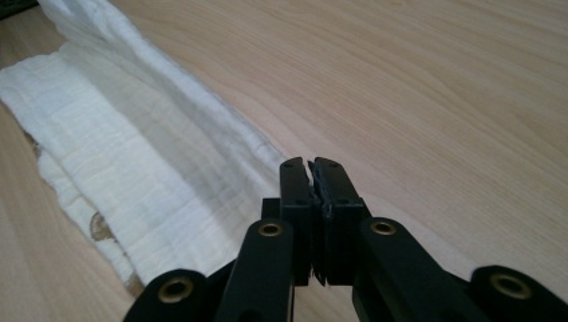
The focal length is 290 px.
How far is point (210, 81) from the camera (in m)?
0.227
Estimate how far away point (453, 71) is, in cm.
21.4
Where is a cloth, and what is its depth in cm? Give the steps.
Location: (158, 164)
Opposite edges: (67, 211), (186, 71)
Size in the image = √((186 - 67)² + (211 - 71)²) = 184 px
Actual size ≈ 11.7 cm
Depth = focal length × actual size / size in the image = 290 × 11.7 / 184 = 18.4 cm
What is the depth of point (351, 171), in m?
0.175
